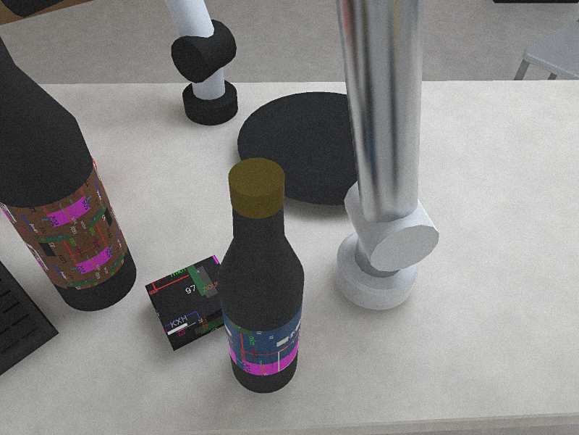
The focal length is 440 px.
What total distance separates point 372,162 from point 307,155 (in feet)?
0.932

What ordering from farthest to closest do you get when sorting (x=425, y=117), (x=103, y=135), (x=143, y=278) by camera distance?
(x=425, y=117)
(x=103, y=135)
(x=143, y=278)

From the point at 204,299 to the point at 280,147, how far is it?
26.6 cm

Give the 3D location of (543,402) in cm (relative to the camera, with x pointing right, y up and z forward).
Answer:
(22.3, -16.2, 38.8)

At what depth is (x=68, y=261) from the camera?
0.376 metres

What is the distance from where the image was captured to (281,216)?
0.250 m

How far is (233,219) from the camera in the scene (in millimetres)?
253

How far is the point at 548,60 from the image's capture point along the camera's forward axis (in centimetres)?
151.5

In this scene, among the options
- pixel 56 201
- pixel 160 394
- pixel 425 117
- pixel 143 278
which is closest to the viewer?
pixel 56 201

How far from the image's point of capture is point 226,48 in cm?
58.4

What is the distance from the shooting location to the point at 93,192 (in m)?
0.356

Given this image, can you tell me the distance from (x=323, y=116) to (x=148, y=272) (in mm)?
338

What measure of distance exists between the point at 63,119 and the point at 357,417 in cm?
33.0

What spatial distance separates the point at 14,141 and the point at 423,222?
1.003 ft

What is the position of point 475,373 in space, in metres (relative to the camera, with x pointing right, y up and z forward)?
(0.170, -0.142, 0.404)

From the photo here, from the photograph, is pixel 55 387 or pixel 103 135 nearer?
pixel 55 387

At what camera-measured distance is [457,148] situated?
61.8 cm

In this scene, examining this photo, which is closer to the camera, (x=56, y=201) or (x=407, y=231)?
(x=56, y=201)

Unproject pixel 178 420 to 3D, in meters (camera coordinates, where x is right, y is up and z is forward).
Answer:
(-0.093, -0.170, 0.371)

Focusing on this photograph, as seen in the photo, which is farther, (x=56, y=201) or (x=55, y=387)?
(x=55, y=387)

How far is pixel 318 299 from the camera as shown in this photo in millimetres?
452

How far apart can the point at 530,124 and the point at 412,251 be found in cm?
40.9

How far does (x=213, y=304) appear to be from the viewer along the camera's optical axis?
410mm
